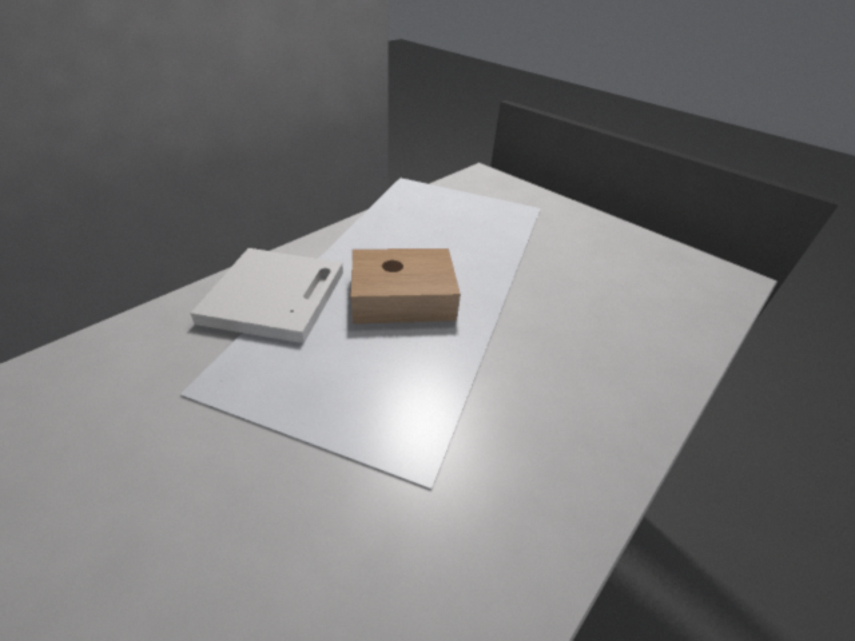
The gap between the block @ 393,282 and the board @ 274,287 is 1.5 cm.
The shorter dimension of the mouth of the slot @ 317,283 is 1.6 cm.
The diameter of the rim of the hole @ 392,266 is 2.9 cm.
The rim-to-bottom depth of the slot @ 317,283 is 1.6 cm.
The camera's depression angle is 41 deg.
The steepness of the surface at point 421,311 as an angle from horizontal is 90 deg.
